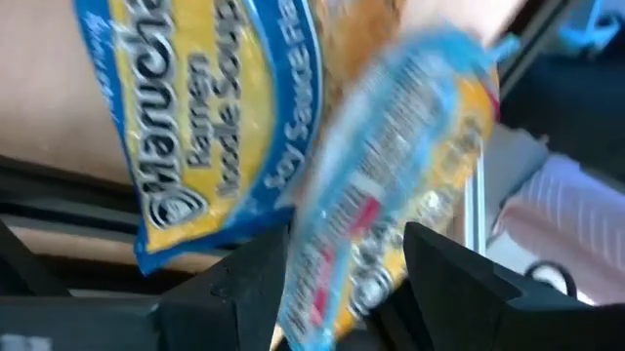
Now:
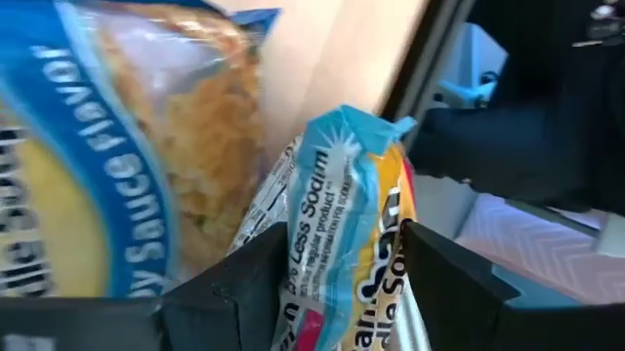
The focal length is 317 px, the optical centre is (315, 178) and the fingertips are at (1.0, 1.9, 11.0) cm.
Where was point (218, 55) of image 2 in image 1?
out of view
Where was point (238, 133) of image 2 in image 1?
[375, 40]
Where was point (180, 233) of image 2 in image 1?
[319, 123]
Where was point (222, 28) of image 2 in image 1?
out of view
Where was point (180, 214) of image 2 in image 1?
[323, 106]
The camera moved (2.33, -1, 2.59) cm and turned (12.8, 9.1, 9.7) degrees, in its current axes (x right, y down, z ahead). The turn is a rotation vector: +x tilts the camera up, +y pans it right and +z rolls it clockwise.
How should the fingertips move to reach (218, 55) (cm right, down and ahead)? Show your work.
Same point in image 1: out of view, so can't triangulate
Depth ~ 9.5 cm
Right of the camera = (x - centre x) * depth / focal length = (218 - 315) * 9.5 / 317 = -2.9 cm
Down from the camera = (y - centre y) * depth / focal length = (55 - 178) * 9.5 / 317 = -3.7 cm
Offset = (right, down, depth) - fingertips = (-2.9, -3.7, 9.5) - (1.0, 1.9, 11.0) = (-3.9, -5.6, -1.5) cm
Between the fingers? no
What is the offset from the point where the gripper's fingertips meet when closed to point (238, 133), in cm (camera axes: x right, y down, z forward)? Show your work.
Same point in image 1: (375, 40)
Lens distortion: small
Without the rotation = (375, 40) rotated by (-12.8, -9.1, -9.7) degrees = (305, 116)
Shift in x = 305 - 238 = 67 px
Pixels from centre = 305 - 315 = -10 px
Depth = (focal length * move right - pixels from centre * move ahead) / shift = (317 * 2.33 - (-10) * 2.59) / 67 = (738.61 - (-25.9)) / 67 = 764.51 / 67 = 11.4 cm
Right of the camera = (x - centre x) * depth / focal length = (238 - 315) * 11.4 / 317 = -2.8 cm
Down from the camera = (y - centre y) * depth / focal length = (133 - 178) * 11.4 / 317 = -1.6 cm
Offset = (right, down, depth) - fingertips = (-2.8, -1.6, 11.4) - (1.0, 1.9, 11.0) = (-3.8, -3.5, 0.4) cm
Between the fingers? no
